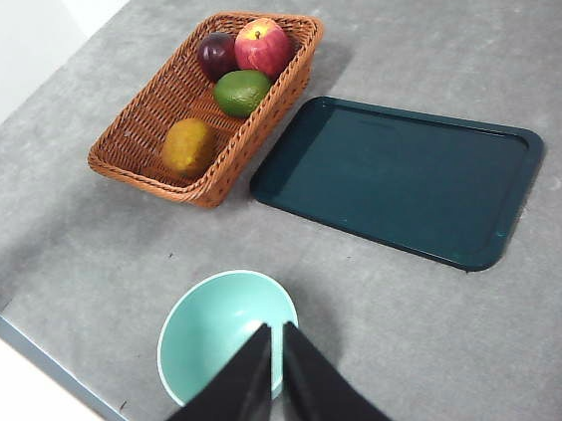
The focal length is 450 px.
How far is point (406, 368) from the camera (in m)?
0.358
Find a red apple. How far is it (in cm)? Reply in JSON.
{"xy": [262, 47], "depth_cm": 53.2}
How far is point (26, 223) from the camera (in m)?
0.605
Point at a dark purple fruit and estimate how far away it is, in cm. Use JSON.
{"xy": [215, 54], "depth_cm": 56.9}
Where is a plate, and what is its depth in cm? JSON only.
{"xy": [397, 182], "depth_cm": 45.4}
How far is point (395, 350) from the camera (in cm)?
36.8
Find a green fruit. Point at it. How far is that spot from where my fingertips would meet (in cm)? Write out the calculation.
Where the fingertips would meet: pixel (278, 337), depth ~ 12.3 cm
Green fruit: pixel (242, 92), depth ~ 52.6 cm
Forward = object depth - fingertip depth = 52.6 - 12.3 = 40.3 cm
Right of the fingertips ~ -3.9 cm
Down from the fingertips ~ -19.1 cm
Total distance = sqrt(forward**2 + right**2 + down**2) = sqrt(40.3**2 + (-3.9)**2 + (-19.1)**2) = 44.8 cm
